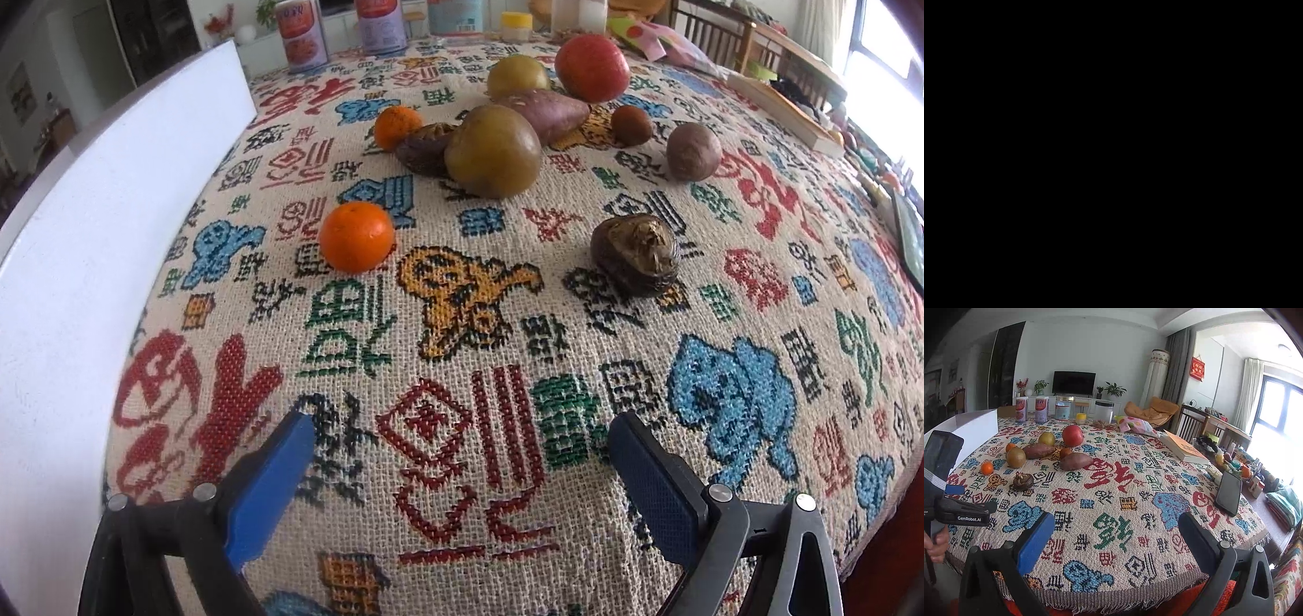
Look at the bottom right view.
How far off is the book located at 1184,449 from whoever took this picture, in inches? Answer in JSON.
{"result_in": 19.5}
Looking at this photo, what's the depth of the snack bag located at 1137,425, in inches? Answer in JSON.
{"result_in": 24.3}
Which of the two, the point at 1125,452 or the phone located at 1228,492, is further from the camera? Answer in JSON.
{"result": "point at 1125,452"}
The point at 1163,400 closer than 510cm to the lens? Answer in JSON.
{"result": true}
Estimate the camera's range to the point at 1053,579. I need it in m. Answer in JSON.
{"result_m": 0.125}
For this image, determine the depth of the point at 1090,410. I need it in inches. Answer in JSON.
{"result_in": 105.7}
